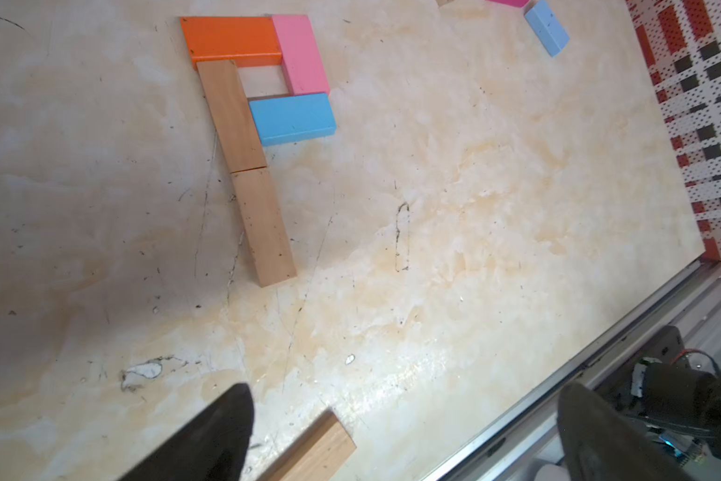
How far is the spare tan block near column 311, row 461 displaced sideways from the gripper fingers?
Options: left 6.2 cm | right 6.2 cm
left 6.2 cm
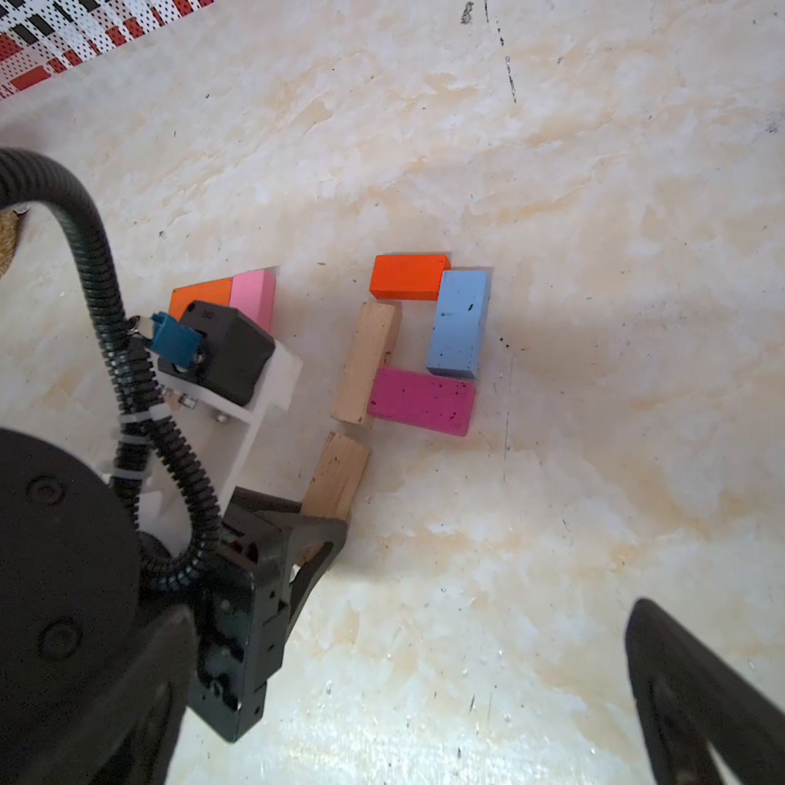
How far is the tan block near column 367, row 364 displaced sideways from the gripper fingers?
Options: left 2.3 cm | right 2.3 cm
left 2.3 cm
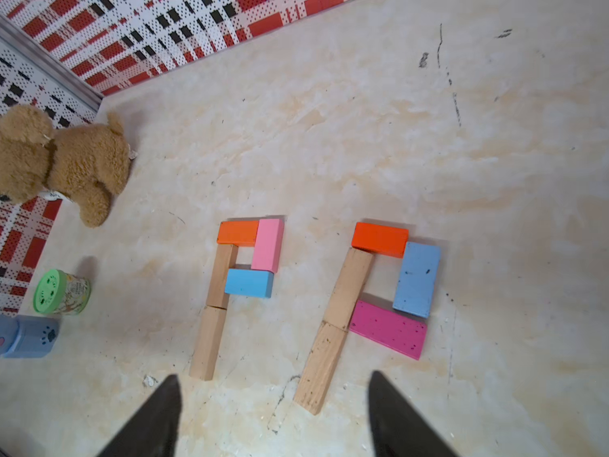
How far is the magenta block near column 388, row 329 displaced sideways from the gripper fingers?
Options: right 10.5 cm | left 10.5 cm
right 10.5 cm
